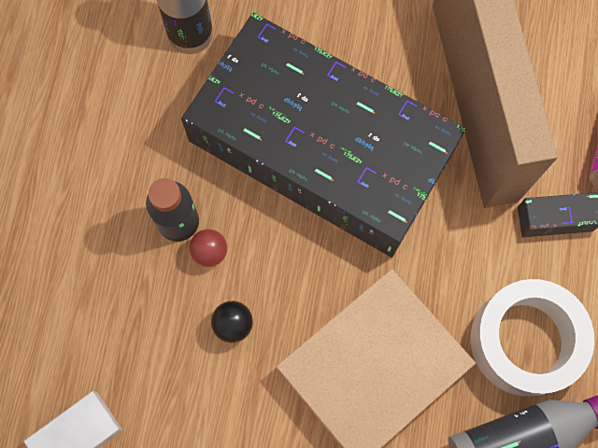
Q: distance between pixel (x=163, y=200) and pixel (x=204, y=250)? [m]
0.08
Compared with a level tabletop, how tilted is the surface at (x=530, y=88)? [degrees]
0
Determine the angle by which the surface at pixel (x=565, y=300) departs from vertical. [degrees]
90
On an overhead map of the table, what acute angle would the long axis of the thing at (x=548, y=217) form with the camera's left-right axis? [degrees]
5
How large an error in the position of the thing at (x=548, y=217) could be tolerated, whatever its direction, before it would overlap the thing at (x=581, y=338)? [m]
0.06
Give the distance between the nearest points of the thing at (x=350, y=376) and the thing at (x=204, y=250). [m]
0.12
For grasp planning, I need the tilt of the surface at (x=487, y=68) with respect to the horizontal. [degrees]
89
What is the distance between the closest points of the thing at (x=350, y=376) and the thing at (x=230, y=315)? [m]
0.04
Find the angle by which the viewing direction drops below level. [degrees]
75
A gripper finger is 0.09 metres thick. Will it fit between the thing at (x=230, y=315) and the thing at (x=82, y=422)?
Yes
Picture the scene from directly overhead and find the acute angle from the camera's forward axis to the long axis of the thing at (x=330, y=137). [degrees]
61
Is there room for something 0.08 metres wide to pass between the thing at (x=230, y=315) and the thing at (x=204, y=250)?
No
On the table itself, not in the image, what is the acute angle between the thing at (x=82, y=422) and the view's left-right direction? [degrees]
37
